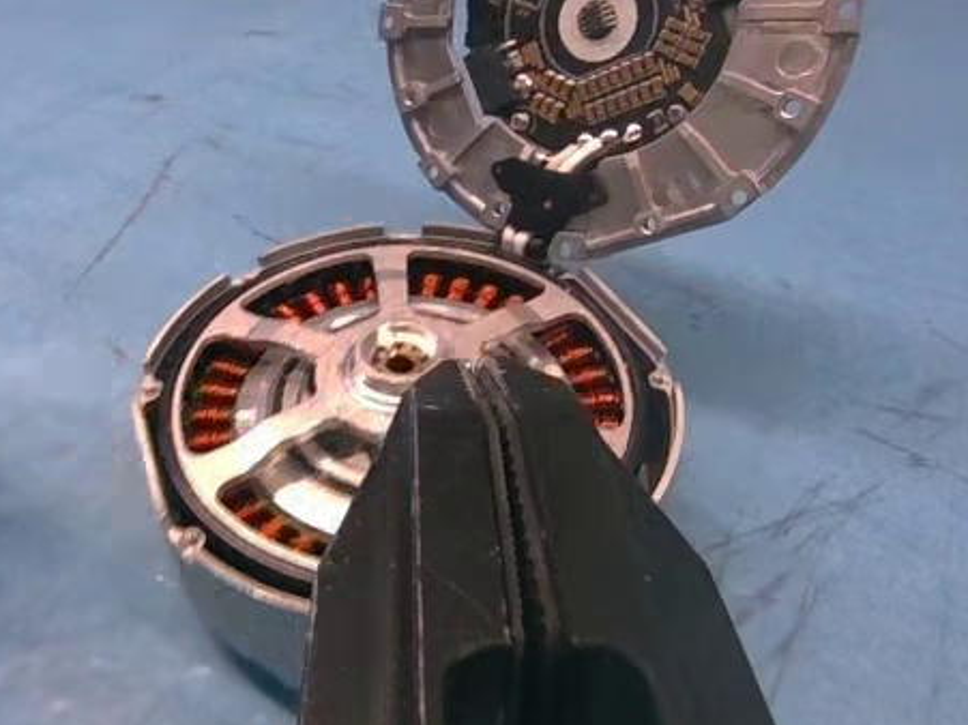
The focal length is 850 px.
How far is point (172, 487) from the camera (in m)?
0.141
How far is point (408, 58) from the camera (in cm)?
18.8
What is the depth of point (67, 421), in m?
0.194
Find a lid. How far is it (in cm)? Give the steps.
Pixel: (623, 16)
Edge pixels: (383, 17), (859, 17)
Span in the image = 859 − 383 = 476 px
Real span ≈ 9.2 cm
Distance from the camera = focal length × real span / span in the image = 850 × 9.2 / 476 = 16.4 cm
